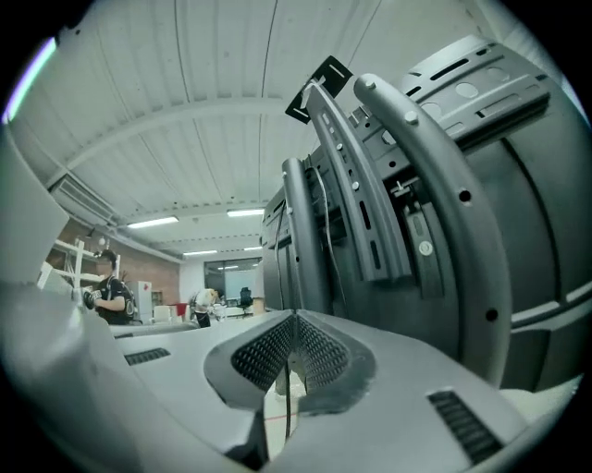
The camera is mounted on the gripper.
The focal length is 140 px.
The picture puts point (209, 184) at a depth of 2.05 m.
From the viewpoint of this photo, point (199, 232) is 3.67 m away.
The distance from the camera to point (360, 241) comes out to 0.18 m.
The range from the camera to point (307, 266) is 0.22 m.
The actual distance between point (360, 241) and point (216, 236) is close to 4.82 m.
Point (216, 236) is at a depth of 4.20 m.
The real-world distance between point (209, 184) and point (307, 266) is approximately 2.56 m.
